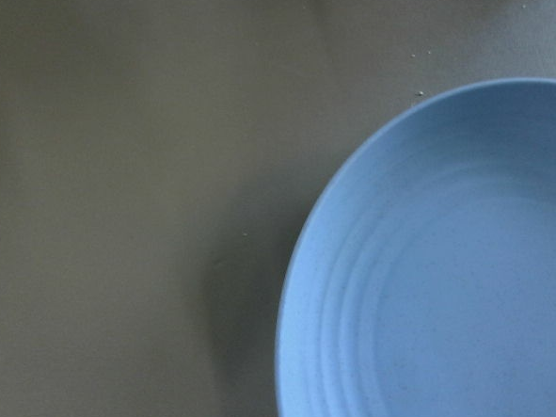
> How much extra depth does pixel [435, 54] have over pixel [362, 337] (mm)?
30
> How much extra depth does pixel [513, 44] have over pixel [318, 303] (mm)?
45
> From where this photo was taken, how far away is pixel [514, 176] (mm)?
205
> What's the length of the vector from pixel [362, 337] to pixel [435, 54] (mm)?
140
> Could you work out the distance between pixel [142, 202] and pixel [513, 44] (mm)?
198
> Distance from camera to pixel [132, 105]: does it exceed 400 millimeters? (Y/N)
N
